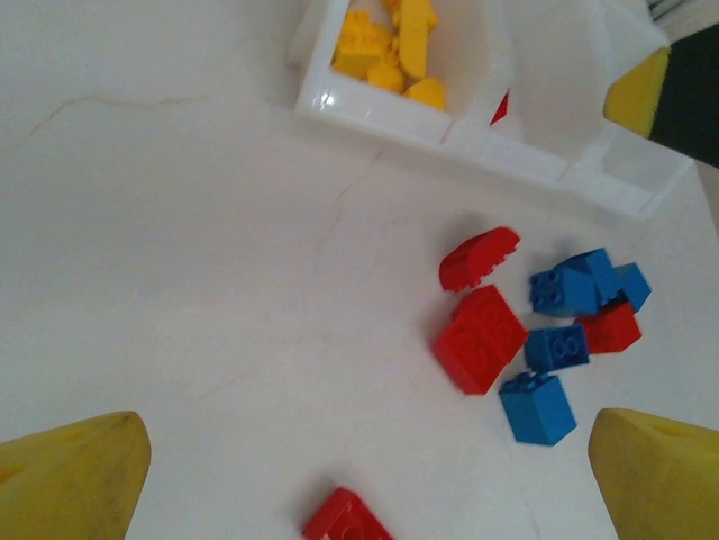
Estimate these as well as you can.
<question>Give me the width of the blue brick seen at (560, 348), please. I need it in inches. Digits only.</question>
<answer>1.2</answer>
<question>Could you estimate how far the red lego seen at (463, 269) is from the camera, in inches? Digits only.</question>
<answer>11.7</answer>
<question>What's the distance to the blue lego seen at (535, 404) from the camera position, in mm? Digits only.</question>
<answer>293</answer>
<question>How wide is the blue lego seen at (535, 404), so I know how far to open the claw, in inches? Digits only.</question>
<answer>1.7</answer>
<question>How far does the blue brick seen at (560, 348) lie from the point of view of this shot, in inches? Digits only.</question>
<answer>13.2</answer>
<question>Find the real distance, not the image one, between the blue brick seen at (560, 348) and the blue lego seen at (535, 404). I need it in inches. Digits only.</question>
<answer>2.5</answer>
